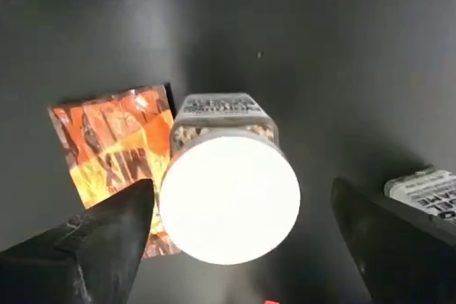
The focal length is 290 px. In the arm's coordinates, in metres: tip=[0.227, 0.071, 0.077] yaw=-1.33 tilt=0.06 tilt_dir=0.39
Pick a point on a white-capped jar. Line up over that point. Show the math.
White-capped jar: pixel (228, 195)
Where the gripper would land: (251, 193)
Error right in the image ≈ -0.008 m
Error up in the image ≈ 0.008 m
Image right, in the arm's axes = (cos(yaw), sin(yaw)) = (cos(-1.33), sin(-1.33)) = (0.238, -0.971)
Image up, in the arm's axes = (-sin(yaw), cos(yaw)) = (0.971, 0.238)
Move = error right * image right + error up * image up = -0.008 * (0.238, -0.971) + 0.008 * (0.971, 0.238) = (0.006, 0.010) m
Target = tip + move = (0.227, 0.071) + (0.006, 0.010) = (0.233, 0.081) m
Length of the move = sqrt(0.006^2 + 0.010^2) = 0.012 m
Lined up before moving (within 0.02 m)? 0.012 < 0.02, so yes
